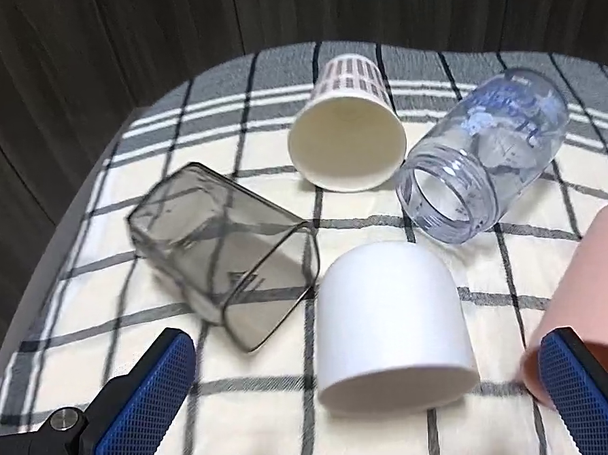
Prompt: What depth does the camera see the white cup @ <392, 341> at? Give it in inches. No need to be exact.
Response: 6 in

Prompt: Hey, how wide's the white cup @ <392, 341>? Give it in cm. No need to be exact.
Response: 6 cm

